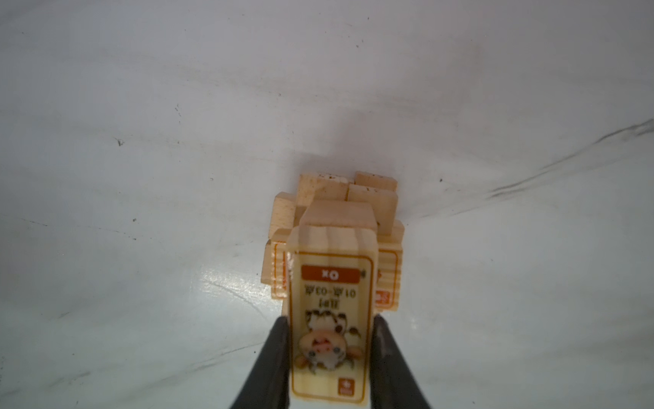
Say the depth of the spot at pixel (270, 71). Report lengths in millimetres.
155 millimetres

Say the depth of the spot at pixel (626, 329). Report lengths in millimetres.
173 millimetres

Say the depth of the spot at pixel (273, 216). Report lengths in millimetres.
147 millimetres

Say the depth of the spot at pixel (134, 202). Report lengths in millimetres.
185 millimetres

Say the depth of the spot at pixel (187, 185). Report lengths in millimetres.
178 millimetres

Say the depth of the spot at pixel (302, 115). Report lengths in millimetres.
160 millimetres

